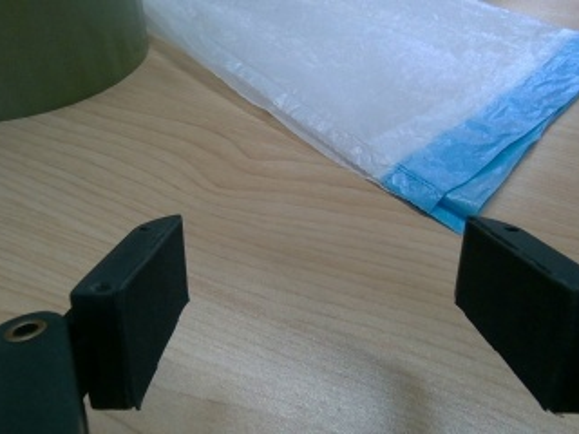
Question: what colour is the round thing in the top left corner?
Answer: olive green

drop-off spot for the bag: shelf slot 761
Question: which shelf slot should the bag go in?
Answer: it should go in shelf slot 761.

Question: From this vantage point, how far off is the bag @ (409,100)?
Answer: 229 mm

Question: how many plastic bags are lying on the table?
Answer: just one

Question: Please give distance of the point at (451,187) from the bag @ (409,100).
Answer: 78 mm

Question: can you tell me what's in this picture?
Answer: a wooden-looking surface with a white plastic bag with a blue edge, part of a green round container, and black gripper fingers at the sides.

